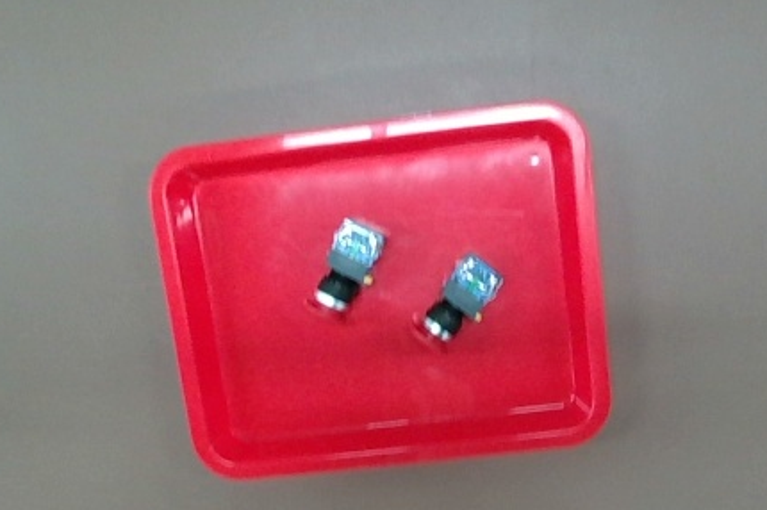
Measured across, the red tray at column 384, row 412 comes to 33.0 centimeters.
